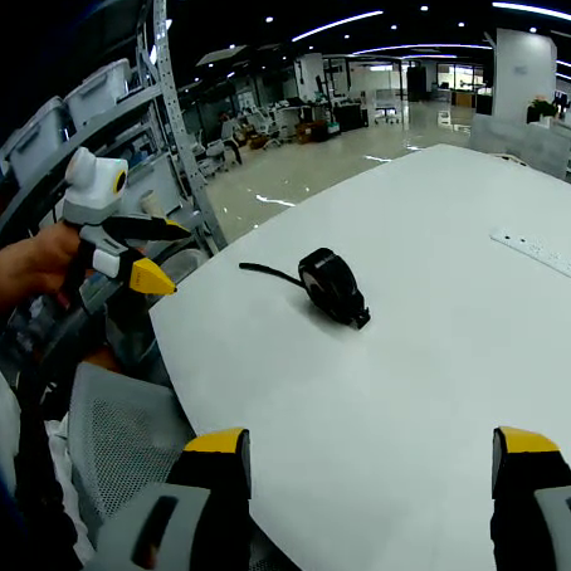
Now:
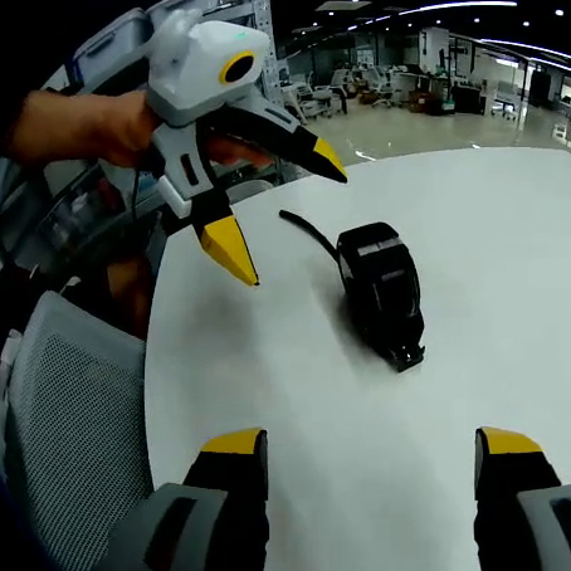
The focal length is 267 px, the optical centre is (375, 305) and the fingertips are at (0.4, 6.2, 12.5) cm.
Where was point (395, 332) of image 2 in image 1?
[349, 306]
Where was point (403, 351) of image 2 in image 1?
[357, 315]
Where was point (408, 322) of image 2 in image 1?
[353, 298]
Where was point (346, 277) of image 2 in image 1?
[310, 285]
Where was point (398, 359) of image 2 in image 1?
[355, 321]
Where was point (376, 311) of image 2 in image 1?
[336, 297]
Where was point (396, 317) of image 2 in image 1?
[346, 297]
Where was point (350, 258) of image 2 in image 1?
[312, 272]
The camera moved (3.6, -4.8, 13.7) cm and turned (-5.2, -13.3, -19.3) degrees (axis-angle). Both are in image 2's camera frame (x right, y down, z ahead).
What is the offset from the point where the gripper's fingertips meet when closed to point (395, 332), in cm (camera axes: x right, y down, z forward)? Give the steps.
Match in image 1: (349, 306)
Lens distortion: small
Corrected for the turn = (349, 306) rotated by (5.2, 13.3, 19.3) degrees = (415, 284)
Disparity in y = 284 - 332 = -48 px
Pixels from centre = 284 - 305 = -21 px
Depth = (focal length * move down - pixels from centre * move ahead) / disparity = (267 * (-4.8) - (-21) * 13.7) / (-48) = (-1281.6 - (-287.7)) / (-48) = -993.9 / (-48) = 20.7 cm
Right of the camera = (x - centre x) * depth / focal length = (395 - 375) * 20.7 / 267 = 1.6 cm
Down from the camera = (y - centre y) * depth / focal length = (332 - 305) * 20.7 / 267 = 2.1 cm
From the fingertips = (right, down, depth) - fingertips = (1.6, 2.1, 20.7) - (0.4, 6.2, 12.5) = (1.2, -4.1, 8.2) cm
Between the fingers? no
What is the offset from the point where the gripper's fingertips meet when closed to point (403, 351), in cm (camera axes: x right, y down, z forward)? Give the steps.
Match in image 1: (357, 315)
Lens distortion: small
Corrected for the turn = (357, 315) rotated by (5.2, 13.3, 19.3) degrees = (420, 295)
Disparity in y = 295 - 351 = -56 px
Pixels from centre = 295 - 305 = -10 px
Depth = (focal length * move down - pixels from centre * move ahead) / disparity = (267 * (-4.8) - (-10) * 13.7) / (-56) = (-1281.6 - (-137)) / (-56) = -1144.6 / (-56) = 20.4 cm
Right of the camera = (x - centre x) * depth / focal length = (403 - 375) * 20.4 / 267 = 2.1 cm
Down from the camera = (y - centre y) * depth / focal length = (351 - 305) * 20.4 / 267 = 3.5 cm
From the fingertips = (right, down, depth) - fingertips = (2.1, 3.5, 20.4) - (0.4, 6.2, 12.5) = (1.7, -2.7, 7.9) cm
Between the fingers? no
